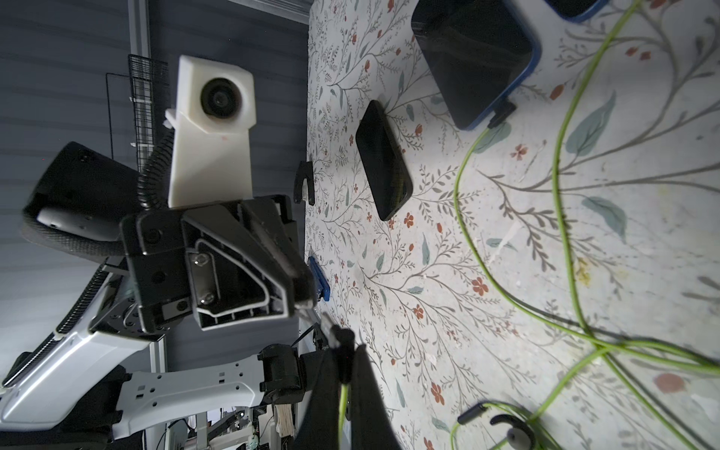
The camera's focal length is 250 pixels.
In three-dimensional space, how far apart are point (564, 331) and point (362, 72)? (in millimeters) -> Approx. 380 mm
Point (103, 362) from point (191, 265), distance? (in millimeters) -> Approx. 211 mm
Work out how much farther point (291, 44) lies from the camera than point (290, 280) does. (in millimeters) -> Approx. 581 mm
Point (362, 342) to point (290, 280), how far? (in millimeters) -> Approx. 344 mm
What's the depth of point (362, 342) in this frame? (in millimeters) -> Approx. 407 mm
